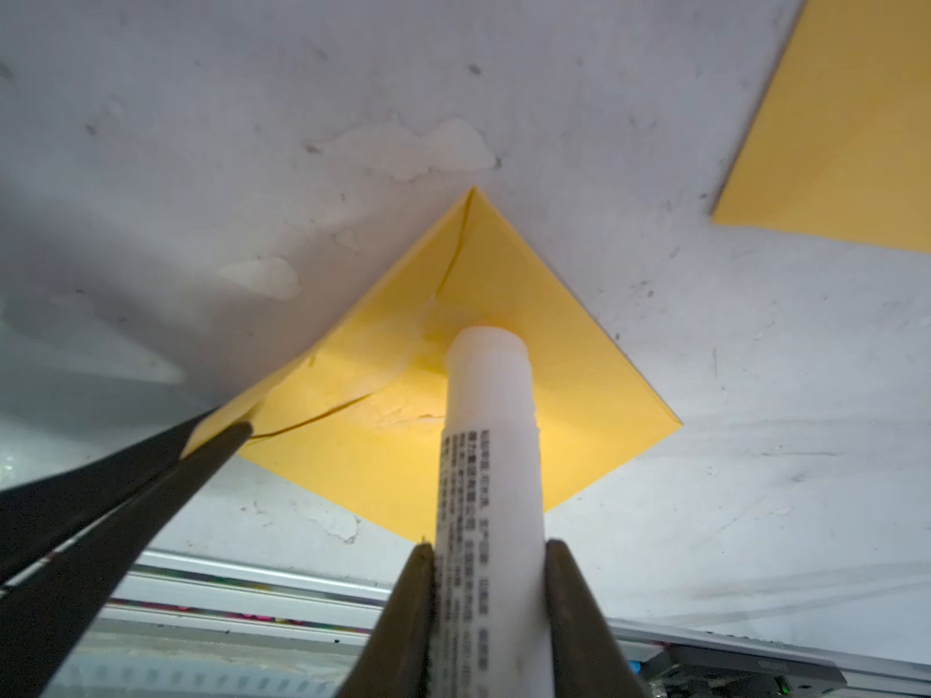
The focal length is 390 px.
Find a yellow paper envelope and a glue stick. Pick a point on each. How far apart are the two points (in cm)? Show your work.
Yellow paper envelope: at (898, 149), depth ≈ 9.3 cm
Glue stick: at (490, 643), depth ≈ 6.9 cm
Difference across the image ≈ 13.4 cm
Depth difference = 9.3 - 6.9 = 2.4 cm
Total distance = √(difference across the image² + depth difference²) = √(13.4² + 2.4²) = 13.6 cm
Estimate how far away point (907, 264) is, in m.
0.112
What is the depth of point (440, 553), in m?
0.082
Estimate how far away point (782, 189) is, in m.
0.095
